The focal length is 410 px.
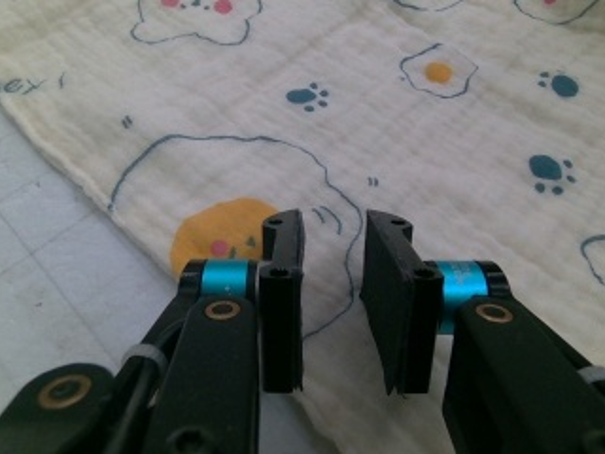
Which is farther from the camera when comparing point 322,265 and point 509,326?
point 322,265

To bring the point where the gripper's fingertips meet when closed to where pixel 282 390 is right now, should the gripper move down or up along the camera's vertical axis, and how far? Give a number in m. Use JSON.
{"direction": "down", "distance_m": 0.023}

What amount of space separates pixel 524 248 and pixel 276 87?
0.10 metres

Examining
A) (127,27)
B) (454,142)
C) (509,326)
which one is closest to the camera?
(509,326)

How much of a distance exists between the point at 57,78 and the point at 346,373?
0.15 metres

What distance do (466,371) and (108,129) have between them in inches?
5.20

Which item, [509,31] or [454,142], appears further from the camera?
[509,31]

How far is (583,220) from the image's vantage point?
0.428ft

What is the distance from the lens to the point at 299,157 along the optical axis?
138 mm

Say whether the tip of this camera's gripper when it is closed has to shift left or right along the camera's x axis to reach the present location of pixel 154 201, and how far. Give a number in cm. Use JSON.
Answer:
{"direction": "left", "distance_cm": 5.3}

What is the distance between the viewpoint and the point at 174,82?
154 millimetres

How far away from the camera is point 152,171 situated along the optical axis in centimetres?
13.2

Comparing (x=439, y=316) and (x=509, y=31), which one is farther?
(x=509, y=31)

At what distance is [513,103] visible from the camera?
15.7 cm

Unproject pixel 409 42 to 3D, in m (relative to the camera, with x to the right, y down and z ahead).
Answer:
(0.045, -0.078, 0.174)

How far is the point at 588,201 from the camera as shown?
13.4cm

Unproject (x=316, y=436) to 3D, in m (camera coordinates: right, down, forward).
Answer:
(0.003, 0.048, 0.095)

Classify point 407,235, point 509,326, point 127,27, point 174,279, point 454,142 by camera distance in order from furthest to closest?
1. point 127,27
2. point 454,142
3. point 174,279
4. point 407,235
5. point 509,326

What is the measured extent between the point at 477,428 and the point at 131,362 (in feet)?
0.18

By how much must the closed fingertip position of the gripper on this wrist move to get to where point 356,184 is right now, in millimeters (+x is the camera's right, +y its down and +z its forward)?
(10, -21, 20)

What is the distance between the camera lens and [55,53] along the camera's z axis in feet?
0.53

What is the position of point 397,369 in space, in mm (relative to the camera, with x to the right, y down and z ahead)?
(18, 27, 77)

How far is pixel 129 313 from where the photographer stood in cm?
10.7

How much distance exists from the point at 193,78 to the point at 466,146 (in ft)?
0.34

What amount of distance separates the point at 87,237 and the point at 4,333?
0.105 ft

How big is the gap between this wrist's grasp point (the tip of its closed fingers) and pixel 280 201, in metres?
0.03

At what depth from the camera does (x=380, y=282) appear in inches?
3.35
